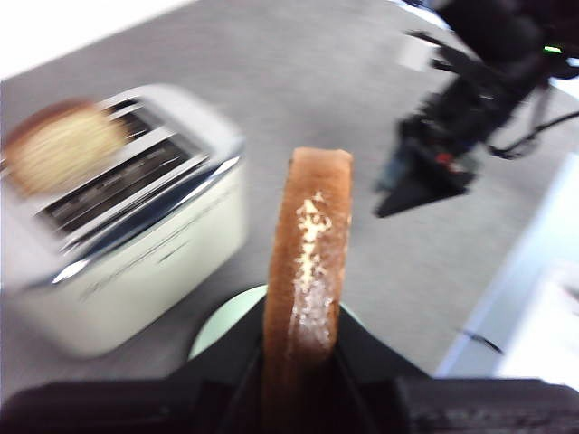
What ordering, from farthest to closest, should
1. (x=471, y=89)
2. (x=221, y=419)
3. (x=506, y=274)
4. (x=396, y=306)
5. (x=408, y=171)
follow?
(x=506, y=274) > (x=396, y=306) > (x=408, y=171) > (x=471, y=89) > (x=221, y=419)

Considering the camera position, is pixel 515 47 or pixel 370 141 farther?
pixel 370 141

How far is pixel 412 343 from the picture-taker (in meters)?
0.49

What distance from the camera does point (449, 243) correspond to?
22.99 inches

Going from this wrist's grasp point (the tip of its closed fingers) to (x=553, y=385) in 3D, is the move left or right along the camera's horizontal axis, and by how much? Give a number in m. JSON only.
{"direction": "right", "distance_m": 0.035}

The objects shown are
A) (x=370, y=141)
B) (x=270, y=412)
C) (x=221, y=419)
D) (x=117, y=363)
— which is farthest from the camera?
(x=370, y=141)

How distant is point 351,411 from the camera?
80 mm

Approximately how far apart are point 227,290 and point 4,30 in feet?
1.83

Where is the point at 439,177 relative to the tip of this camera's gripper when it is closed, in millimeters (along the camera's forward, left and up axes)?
(244, -131, 63)

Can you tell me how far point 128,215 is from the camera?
34.4cm

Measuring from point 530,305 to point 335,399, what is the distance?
54.1 cm

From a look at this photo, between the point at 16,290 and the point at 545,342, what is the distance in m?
0.56

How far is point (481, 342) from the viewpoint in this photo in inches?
19.80

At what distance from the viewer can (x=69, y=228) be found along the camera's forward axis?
0.33 m

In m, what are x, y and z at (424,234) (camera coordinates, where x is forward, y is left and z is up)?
(0.588, -0.183, -0.025)

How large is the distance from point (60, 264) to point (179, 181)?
116 mm

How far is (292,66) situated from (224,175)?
1.559 ft

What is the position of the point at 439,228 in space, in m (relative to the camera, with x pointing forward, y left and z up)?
(0.598, -0.207, -0.016)

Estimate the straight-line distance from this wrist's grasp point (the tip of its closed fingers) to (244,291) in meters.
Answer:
0.39

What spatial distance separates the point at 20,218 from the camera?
33.5 centimetres

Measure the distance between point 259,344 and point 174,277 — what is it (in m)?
0.36

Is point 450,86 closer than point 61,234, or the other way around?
point 61,234

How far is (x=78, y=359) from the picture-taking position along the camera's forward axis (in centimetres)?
44.7

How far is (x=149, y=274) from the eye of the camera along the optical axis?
1.281ft

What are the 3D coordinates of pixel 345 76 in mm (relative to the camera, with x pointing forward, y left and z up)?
(787, -93, 270)

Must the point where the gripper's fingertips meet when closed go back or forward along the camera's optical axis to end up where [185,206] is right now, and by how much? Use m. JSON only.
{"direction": "forward", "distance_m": 0.233}

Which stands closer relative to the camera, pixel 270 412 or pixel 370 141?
pixel 270 412
